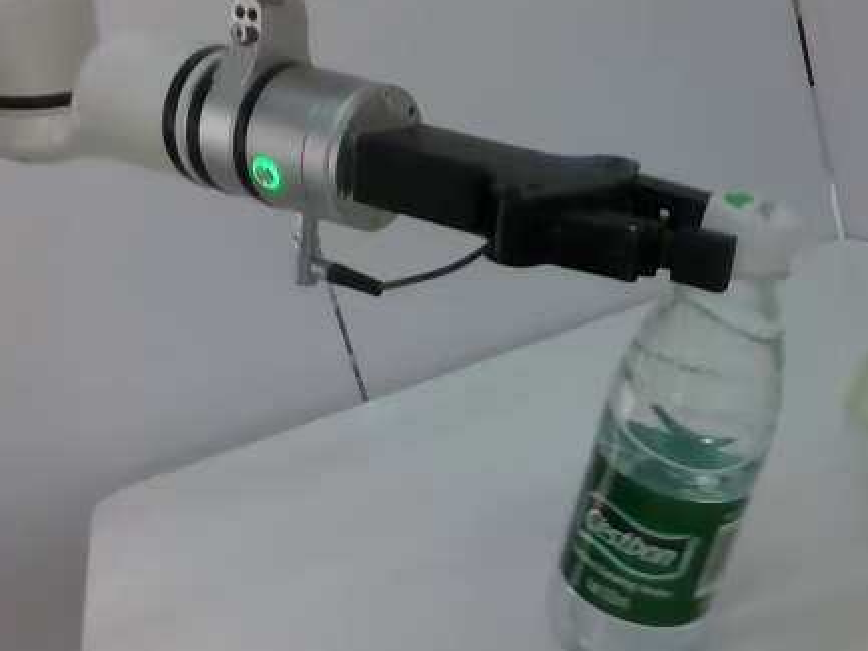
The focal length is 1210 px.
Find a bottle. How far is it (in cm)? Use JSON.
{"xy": [692, 403], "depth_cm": 41.0}
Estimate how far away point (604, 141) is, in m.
0.906
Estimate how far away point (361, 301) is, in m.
0.875
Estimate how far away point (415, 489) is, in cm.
69.4
